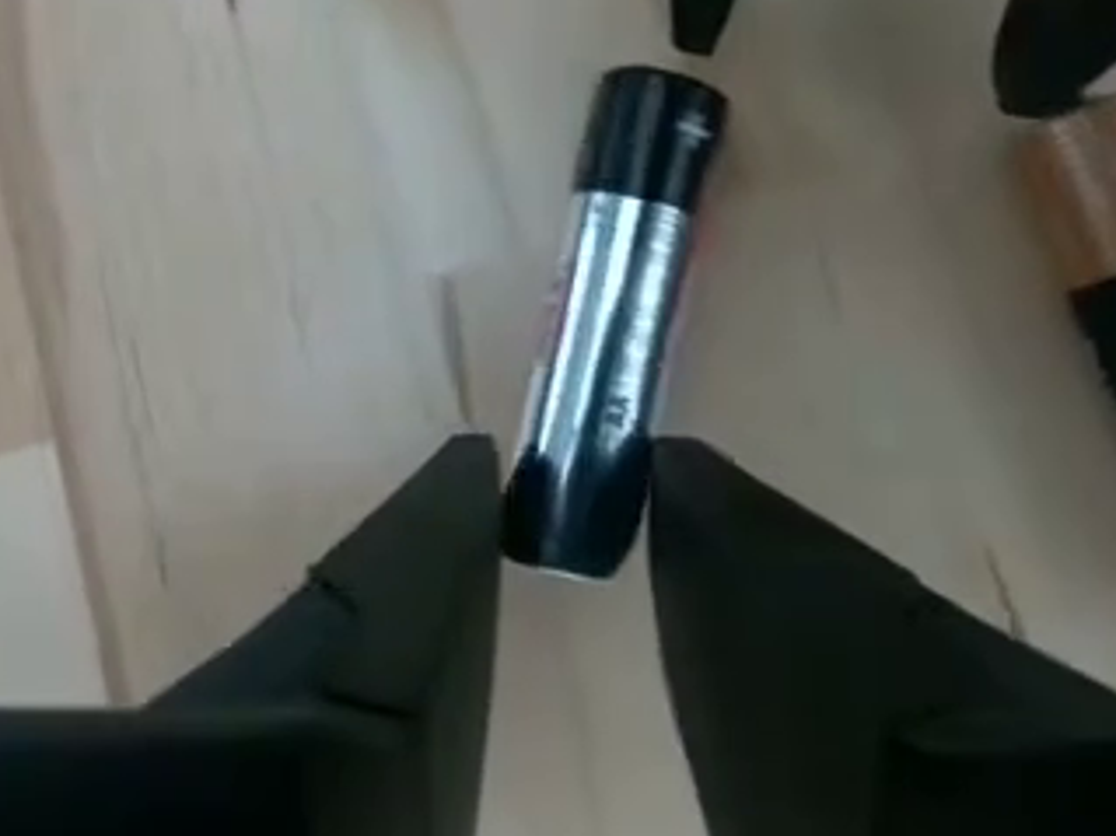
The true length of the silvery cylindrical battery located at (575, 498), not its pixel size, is 1.9 inches.
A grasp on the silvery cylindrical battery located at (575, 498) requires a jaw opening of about 0.5 inches.
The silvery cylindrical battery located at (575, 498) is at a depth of 4.1 inches.
